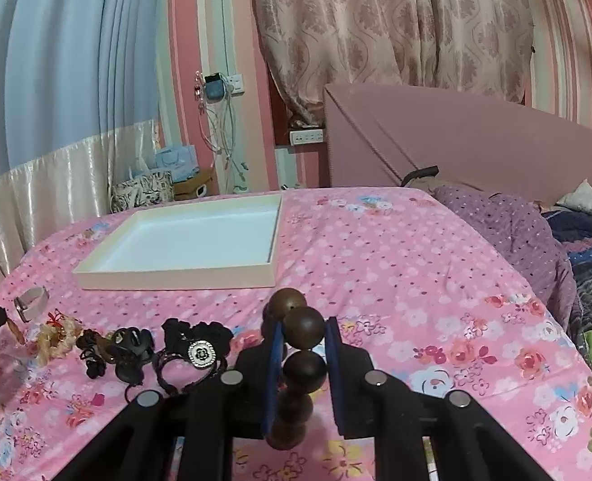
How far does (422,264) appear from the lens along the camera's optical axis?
1.092 feet

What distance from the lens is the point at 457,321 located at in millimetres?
238

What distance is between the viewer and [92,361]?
0.696 ft

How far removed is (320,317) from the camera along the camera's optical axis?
4.57 inches

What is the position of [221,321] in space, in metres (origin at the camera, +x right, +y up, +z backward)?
(-0.080, -0.086, -0.282)

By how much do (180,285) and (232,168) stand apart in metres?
1.010

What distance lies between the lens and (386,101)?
3.340ft

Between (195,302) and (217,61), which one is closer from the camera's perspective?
(195,302)

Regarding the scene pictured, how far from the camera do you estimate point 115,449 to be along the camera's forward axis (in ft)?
0.139

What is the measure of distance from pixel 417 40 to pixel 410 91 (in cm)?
25.8

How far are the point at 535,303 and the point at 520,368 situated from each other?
0.113m

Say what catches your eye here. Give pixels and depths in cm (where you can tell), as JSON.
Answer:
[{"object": "flower brooch", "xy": [200, 351], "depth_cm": 21.4}, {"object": "dark wooden bead bracelet", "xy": [301, 353]}, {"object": "pink headboard", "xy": [458, 146], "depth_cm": 104.3}]

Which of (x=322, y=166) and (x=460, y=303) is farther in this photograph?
(x=322, y=166)

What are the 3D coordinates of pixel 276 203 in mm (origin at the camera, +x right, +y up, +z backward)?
(-37, 71, -529)

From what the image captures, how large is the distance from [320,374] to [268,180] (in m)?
1.228

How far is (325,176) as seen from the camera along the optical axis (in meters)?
1.268

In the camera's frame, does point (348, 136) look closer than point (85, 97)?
No

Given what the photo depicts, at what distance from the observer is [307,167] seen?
1248 millimetres
